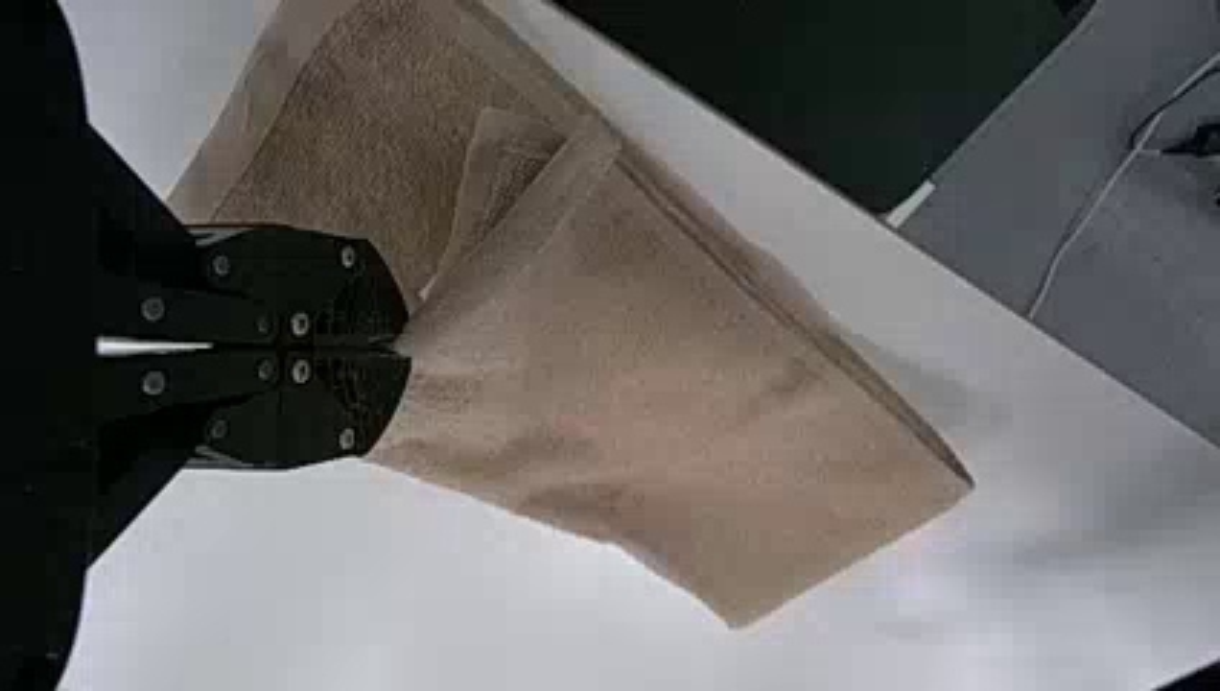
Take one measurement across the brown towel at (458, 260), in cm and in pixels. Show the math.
Physical span ≈ 39.9 cm
Endpoints: (247, 76), (822, 577)
Span in the image = √((822 - 247)² + (577 - 76)²) = 763 px
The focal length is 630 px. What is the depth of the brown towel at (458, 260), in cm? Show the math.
Depth = focal length · physical span / span in the image = 630 · 39.9 / 763 = 32.9 cm
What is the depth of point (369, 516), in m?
0.382
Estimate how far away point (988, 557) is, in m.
0.465
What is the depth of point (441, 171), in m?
0.243
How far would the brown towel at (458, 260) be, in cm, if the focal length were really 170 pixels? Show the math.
Depth = focal length · physical span / span in the image = 170 · 39.9 / 763 = 8.9 cm
